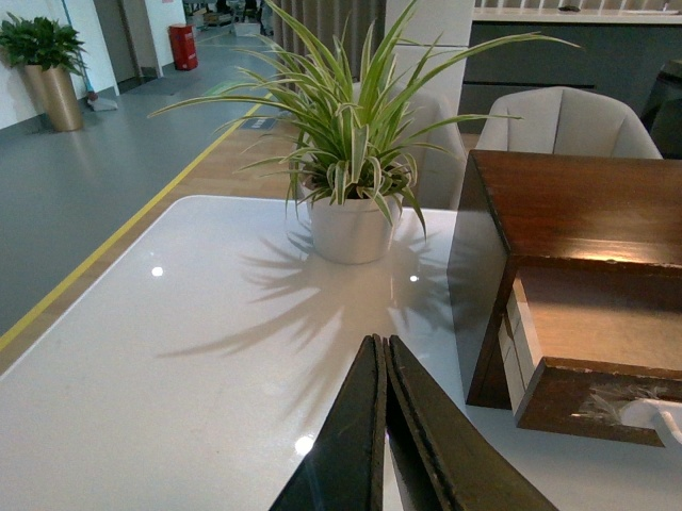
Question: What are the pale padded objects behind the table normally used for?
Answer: Sitting on

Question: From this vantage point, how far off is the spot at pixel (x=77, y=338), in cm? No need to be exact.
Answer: 57 cm

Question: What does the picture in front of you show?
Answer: A potted plant with long striped leaves stands on a glossy white table beside a dark brown wooden cabinet with an open drawer, with chairs and a walkway behind.

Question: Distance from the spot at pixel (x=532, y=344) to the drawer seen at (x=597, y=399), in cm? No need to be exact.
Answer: 5 cm

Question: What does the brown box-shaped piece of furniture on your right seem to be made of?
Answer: Wood

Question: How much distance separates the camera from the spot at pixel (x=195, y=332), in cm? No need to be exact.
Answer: 58 cm

